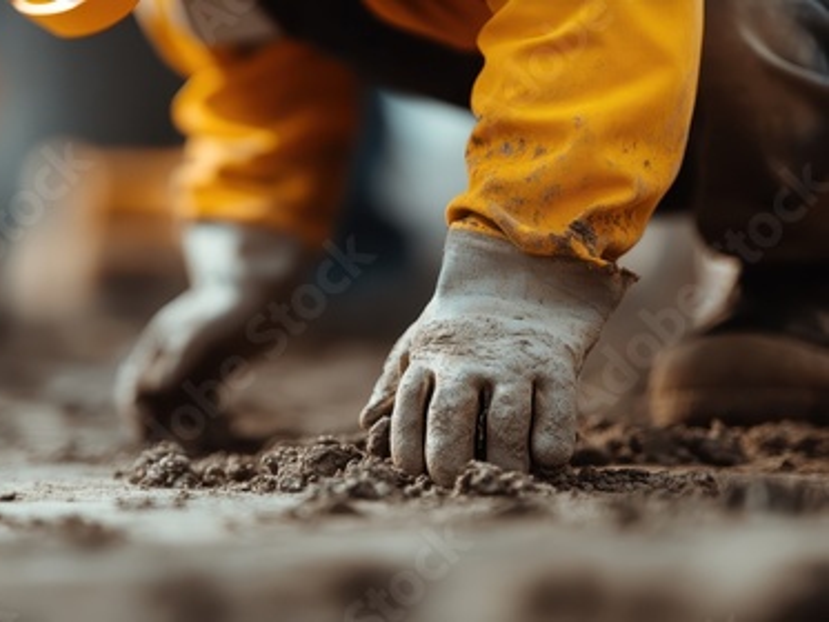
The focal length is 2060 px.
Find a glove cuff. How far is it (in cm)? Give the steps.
Position in the image: (527, 278)
Endpoints: (443, 263), (623, 294)
Size in the image = √((623 - 443)² + (294 - 263)²) = 183 px
Real size ≈ 10.0 cm
Distance = focal length · real size / size in the image = 2060 · 10.0 / 183 = 112.6 cm
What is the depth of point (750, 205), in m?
1.401
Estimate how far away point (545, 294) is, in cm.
113.2
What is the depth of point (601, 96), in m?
1.133
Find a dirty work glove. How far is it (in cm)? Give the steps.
Position in the image: (492, 360)
Endpoints: (405, 469), (574, 261)
Size in the image = √((574 - 405)² + (469 - 261)²) = 268 px
Real size ≈ 14.4 cm
Distance = focal length · real size / size in the image = 2060 · 14.4 / 268 = 110.7 cm
